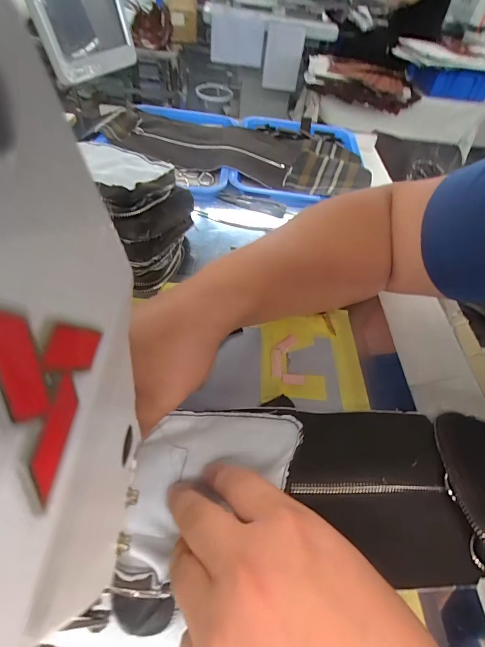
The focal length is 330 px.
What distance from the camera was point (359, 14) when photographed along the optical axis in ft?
6.787

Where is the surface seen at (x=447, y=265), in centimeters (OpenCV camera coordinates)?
(18.3, -5.2, 29.4)

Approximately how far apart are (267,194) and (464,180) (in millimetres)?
277

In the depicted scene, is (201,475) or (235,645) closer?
(235,645)

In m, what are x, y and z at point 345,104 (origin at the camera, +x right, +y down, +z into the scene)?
(0.531, -1.122, 1.686)

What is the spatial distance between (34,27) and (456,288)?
1.808 feet

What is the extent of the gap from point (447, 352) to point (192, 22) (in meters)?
2.311

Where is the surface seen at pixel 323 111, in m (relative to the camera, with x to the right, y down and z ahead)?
(0.431, -1.122, 1.739)

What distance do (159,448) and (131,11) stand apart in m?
2.301

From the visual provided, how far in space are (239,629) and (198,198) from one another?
47.0 centimetres

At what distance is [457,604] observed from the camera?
21.1cm

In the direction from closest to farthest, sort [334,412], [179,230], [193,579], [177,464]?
[193,579], [177,464], [334,412], [179,230]

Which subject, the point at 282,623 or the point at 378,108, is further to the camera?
the point at 378,108

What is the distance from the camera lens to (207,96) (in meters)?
2.325

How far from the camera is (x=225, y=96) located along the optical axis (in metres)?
2.289

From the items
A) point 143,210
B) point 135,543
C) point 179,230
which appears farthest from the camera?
point 179,230

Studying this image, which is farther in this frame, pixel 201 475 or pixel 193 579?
pixel 201 475

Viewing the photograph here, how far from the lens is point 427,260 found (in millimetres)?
299

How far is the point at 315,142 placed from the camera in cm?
59.0

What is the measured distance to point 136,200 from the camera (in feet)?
1.055

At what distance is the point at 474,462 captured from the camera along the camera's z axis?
0.826 feet

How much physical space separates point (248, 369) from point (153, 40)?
2.171 metres

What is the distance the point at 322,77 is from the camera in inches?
66.55
